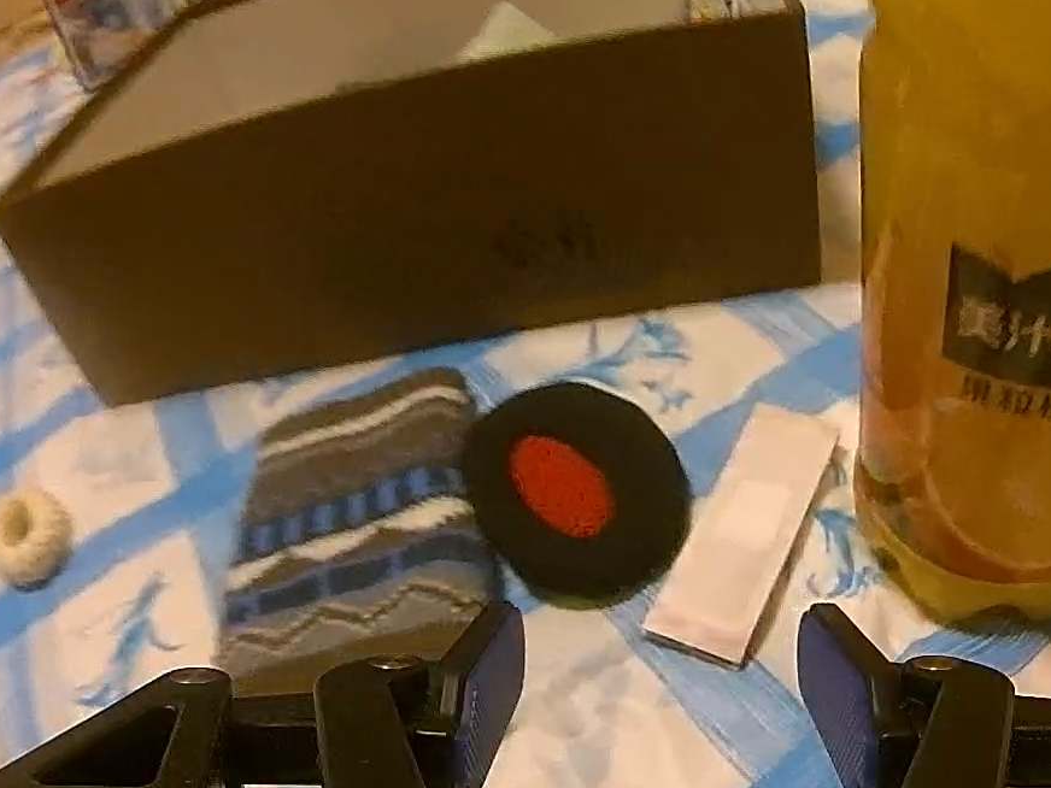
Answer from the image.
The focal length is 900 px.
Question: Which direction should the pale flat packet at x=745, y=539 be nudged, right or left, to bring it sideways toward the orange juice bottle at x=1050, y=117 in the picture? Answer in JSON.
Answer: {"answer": "right"}

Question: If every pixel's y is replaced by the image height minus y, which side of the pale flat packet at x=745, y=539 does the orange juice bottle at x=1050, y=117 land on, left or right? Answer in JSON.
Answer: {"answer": "right"}

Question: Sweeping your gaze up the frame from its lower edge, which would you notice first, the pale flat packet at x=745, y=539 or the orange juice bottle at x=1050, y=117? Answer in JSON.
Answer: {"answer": "the pale flat packet"}

